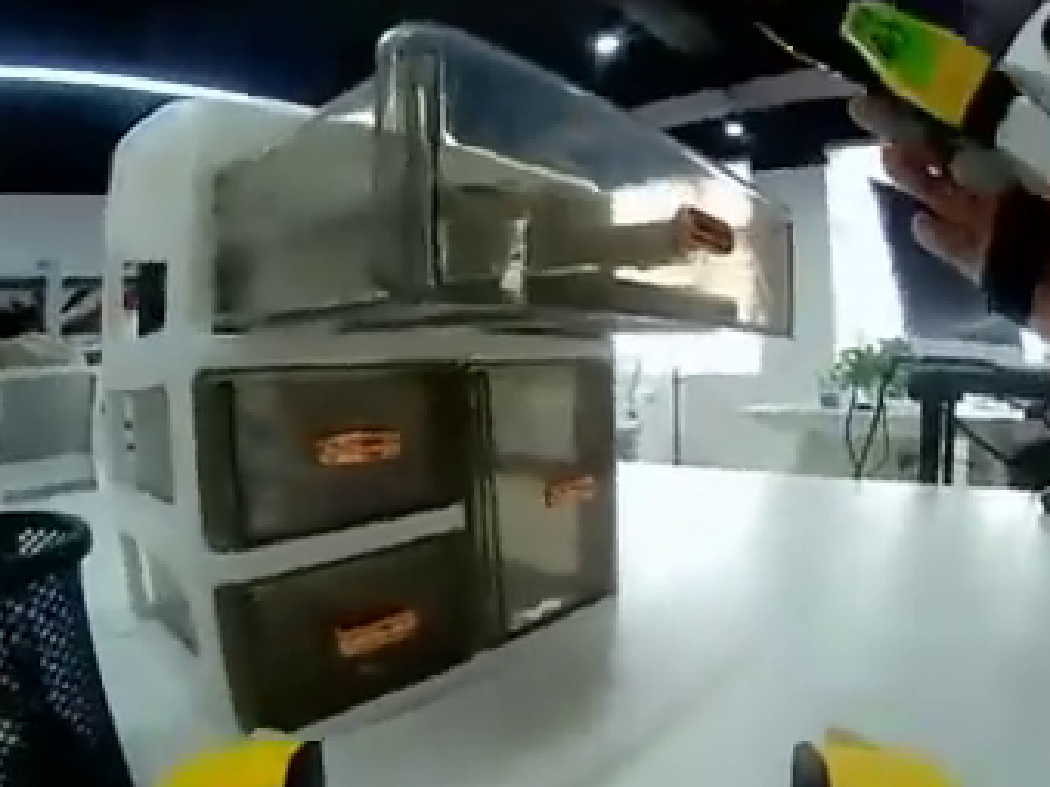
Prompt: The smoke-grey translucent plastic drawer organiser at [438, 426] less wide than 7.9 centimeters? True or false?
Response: true

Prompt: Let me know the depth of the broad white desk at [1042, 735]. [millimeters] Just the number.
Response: 174

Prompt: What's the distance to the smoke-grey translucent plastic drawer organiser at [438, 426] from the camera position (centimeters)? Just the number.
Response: 25.9

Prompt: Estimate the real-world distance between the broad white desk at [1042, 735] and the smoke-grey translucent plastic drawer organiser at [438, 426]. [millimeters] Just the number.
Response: 269

